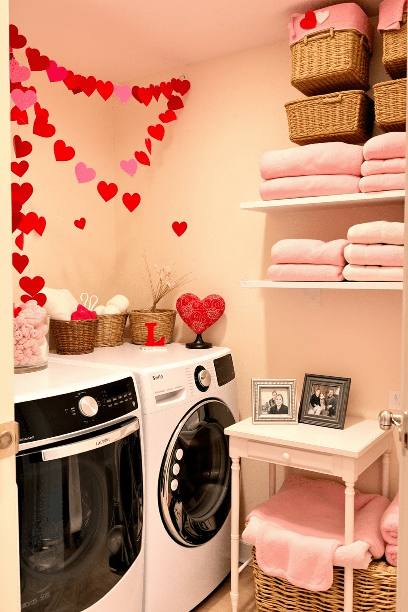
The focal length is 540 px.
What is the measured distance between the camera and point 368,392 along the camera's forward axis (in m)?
2.27

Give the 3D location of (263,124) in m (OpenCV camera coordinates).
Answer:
(0.27, -0.84, 2.50)

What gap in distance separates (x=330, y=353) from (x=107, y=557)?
48.3 inches

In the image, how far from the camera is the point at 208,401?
2.29 metres

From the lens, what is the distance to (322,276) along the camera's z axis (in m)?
2.04

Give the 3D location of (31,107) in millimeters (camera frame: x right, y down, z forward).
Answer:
(-796, -916, 2498)

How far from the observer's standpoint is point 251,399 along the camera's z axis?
2.51 m

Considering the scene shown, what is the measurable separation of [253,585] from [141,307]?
1.47 metres

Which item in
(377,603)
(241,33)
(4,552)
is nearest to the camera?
(4,552)

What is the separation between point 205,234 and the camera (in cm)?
271

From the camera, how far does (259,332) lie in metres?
2.56

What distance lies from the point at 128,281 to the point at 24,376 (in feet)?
3.93

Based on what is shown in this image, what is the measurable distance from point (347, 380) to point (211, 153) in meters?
1.28

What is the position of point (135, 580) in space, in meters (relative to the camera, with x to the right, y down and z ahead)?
(-0.24, 0.97, 1.91)

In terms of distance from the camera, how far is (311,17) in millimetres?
2049

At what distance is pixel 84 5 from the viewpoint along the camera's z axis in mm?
2064

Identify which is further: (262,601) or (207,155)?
(207,155)

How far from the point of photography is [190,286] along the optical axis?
2.78 m

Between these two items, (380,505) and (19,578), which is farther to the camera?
(380,505)

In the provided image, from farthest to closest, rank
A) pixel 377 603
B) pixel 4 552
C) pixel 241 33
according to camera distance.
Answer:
1. pixel 241 33
2. pixel 377 603
3. pixel 4 552

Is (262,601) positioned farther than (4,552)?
Yes

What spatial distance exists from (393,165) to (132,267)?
1.56 meters

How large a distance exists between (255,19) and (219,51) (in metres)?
0.36
